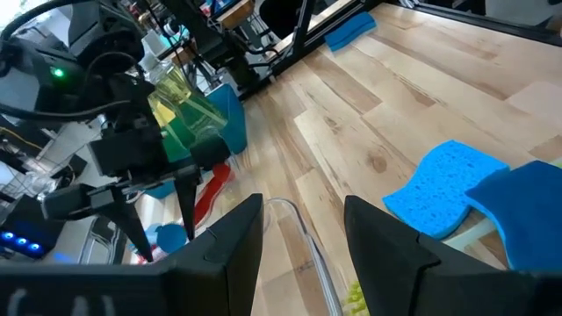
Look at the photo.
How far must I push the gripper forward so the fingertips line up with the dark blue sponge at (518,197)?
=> roughly 10.8 cm
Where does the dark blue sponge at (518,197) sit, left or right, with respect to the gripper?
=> right
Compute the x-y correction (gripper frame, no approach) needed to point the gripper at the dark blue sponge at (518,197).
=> right 18.0 cm and down 5.0 cm
